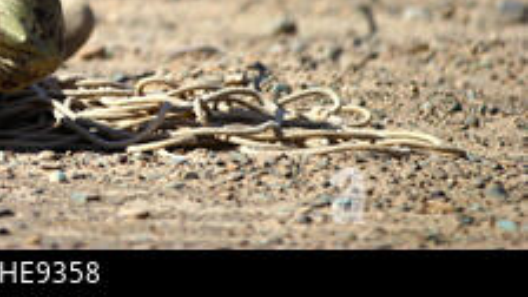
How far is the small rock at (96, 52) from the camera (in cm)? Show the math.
Edge pixels: (78, 54), (110, 52)
Physical size ~ 12.2 cm
Size in pixels = sqrt((110 - 78)**2 + (54 - 52)**2) = 32 px
Focal length ~ 2660 px
Depth = focal length * physical size / size in pixels = 2660 * 12.2 / 32 = 1014.1 cm
